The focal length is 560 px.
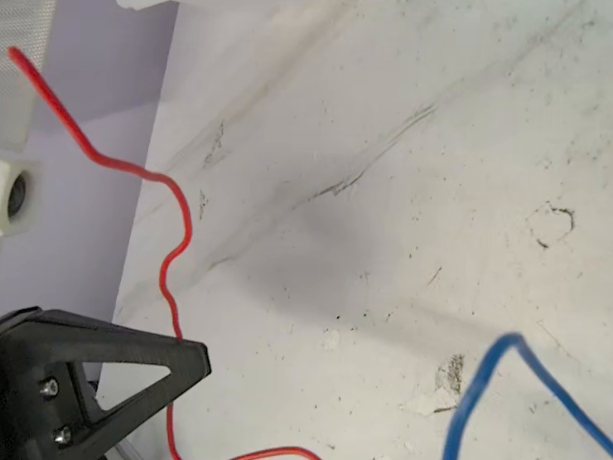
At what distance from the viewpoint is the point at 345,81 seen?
1.309ft

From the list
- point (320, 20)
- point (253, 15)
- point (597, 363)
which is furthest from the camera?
point (253, 15)

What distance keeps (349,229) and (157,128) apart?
0.384m

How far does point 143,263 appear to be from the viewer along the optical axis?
2.116 ft

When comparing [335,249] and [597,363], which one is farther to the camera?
[335,249]

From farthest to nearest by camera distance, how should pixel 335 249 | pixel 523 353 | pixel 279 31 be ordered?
1. pixel 279 31
2. pixel 335 249
3. pixel 523 353

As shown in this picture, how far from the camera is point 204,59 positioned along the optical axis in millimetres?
610

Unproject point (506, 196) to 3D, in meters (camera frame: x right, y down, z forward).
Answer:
(0.101, -0.015, 0.270)

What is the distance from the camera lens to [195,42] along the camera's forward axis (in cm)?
63.8

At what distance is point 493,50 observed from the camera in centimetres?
29.5

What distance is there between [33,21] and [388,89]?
1.153ft

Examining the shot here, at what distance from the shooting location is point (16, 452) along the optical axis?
251mm

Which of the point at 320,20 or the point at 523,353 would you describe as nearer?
the point at 523,353

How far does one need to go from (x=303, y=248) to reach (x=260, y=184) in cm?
8.8

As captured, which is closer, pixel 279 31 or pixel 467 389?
pixel 467 389

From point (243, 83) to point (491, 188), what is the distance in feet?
1.005

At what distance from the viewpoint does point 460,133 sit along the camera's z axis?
30.3cm

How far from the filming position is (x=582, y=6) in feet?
0.838

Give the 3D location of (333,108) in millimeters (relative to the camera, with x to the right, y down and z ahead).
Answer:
(22, -81, 407)

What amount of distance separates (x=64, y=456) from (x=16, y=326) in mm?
55

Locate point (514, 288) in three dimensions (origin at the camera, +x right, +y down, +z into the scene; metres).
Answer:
(0.101, 0.027, 0.256)

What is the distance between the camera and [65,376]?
26.0 centimetres

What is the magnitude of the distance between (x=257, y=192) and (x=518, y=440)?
29.5cm
